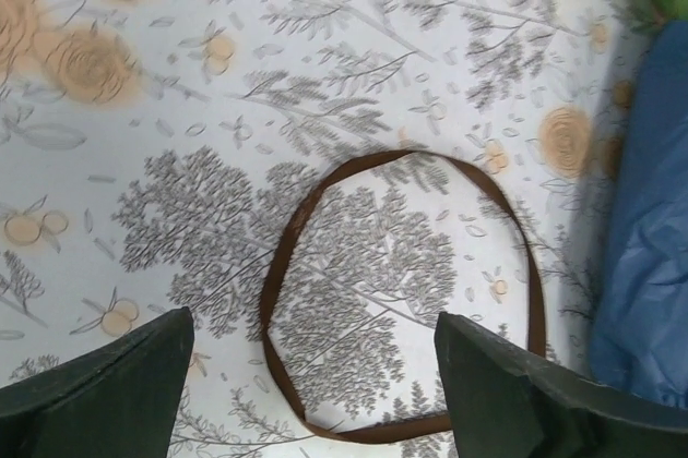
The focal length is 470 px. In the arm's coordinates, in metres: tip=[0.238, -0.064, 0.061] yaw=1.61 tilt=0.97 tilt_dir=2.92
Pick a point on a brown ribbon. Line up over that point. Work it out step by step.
Brown ribbon: pixel (401, 431)
Spot straight below the gripper: (272, 316)
Error right in the image ~ 0.062 m
Error up in the image ~ -0.055 m
Image right, in the arm's axes = (cos(yaw), sin(yaw)) = (cos(1.61), sin(1.61)) = (-0.039, 0.999)
Image up, in the arm's axes = (-sin(yaw), cos(yaw)) = (-0.999, -0.039)
Move = error right * image right + error up * image up = 0.062 * (-0.039, 0.999) + (-0.055) * (-0.999, -0.039) = (0.053, 0.064) m
Goal = tip + move = (0.238, -0.064) + (0.053, 0.064) = (0.291, 0.000) m
Distance to move = sqrt(0.053**2 + 0.064**2) = 0.083 m
Already lined up (within 0.02 m)? 0.083 >= 0.02, so no
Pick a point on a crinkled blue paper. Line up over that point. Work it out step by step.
Crinkled blue paper: pixel (687, 332)
Spot straight below the gripper: (272, 316)
Error right in the image ~ 0.186 m
Error up in the image ~ -0.009 m
Image right, in the arm's axes = (cos(yaw), sin(yaw)) = (cos(1.61), sin(1.61)) = (-0.039, 0.999)
Image up, in the arm's axes = (-sin(yaw), cos(yaw)) = (-0.999, -0.039)
Move = error right * image right + error up * image up = 0.186 * (-0.039, 0.999) + (-0.009) * (-0.999, -0.039) = (0.002, 0.186) m
Goal = tip + move = (0.238, -0.064) + (0.002, 0.186) = (0.240, 0.122) m
Distance to move = sqrt(0.002**2 + 0.186**2) = 0.186 m
Already lined up (within 0.02 m)? 0.186 >= 0.02, so no
